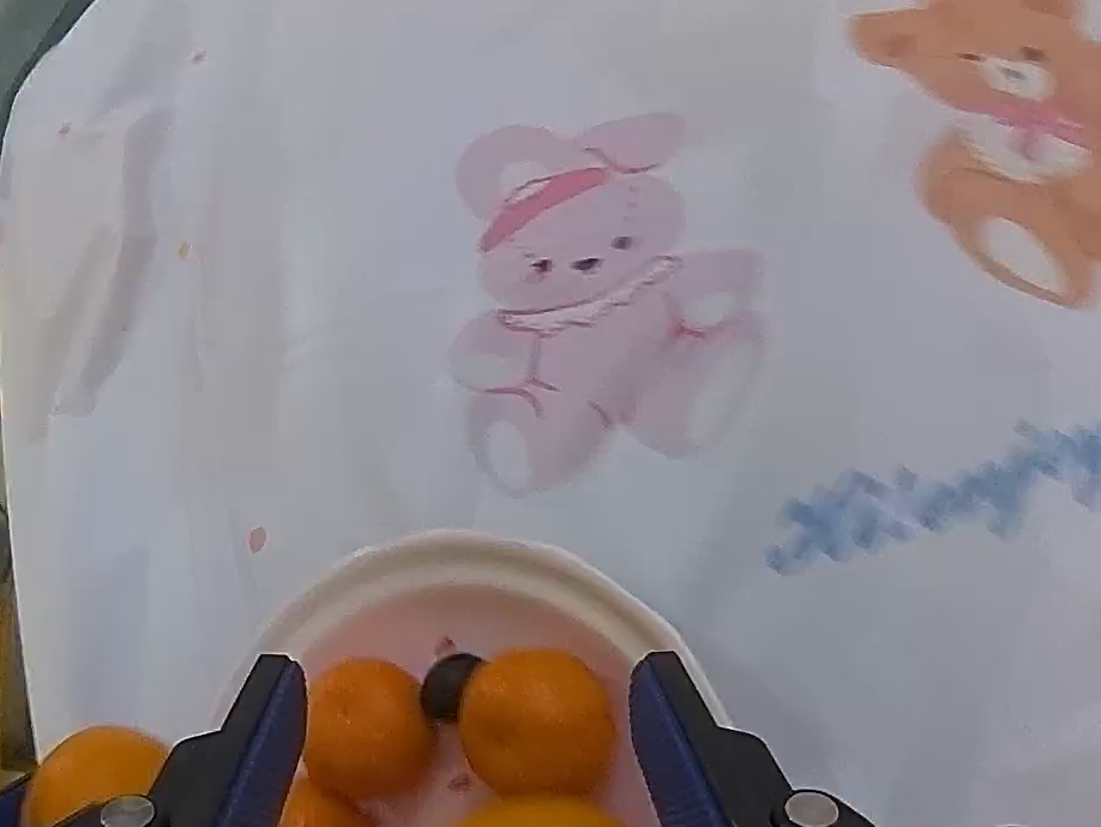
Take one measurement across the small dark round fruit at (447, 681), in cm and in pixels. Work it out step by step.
Real size ≈ 2.3 cm
Opposite edges: (432, 720), (460, 652)
Size in pixels = sqrt((460 - 432)^2 + (720 - 652)^2) = 74 px
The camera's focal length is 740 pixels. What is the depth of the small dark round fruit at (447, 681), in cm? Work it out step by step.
Distance = focal length * real size / size in pixels = 740 * 2.3 / 74 = 23.0 cm
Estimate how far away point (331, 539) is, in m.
0.268
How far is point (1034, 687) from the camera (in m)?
0.126
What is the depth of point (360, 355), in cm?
28.5
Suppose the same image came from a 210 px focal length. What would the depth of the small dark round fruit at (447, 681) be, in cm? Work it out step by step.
Distance = focal length * real size / size in pixels = 210 * 2.3 / 74 = 6.5 cm
